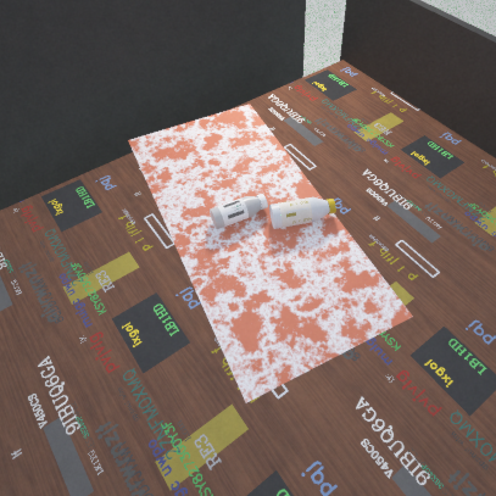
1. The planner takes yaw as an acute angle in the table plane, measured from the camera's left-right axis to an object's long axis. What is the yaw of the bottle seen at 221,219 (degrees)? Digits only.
24
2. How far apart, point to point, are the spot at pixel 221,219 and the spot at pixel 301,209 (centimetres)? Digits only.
15.6
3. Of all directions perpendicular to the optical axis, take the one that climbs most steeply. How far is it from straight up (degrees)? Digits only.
54
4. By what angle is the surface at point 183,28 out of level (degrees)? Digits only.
90
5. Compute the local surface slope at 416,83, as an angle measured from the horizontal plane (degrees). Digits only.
90
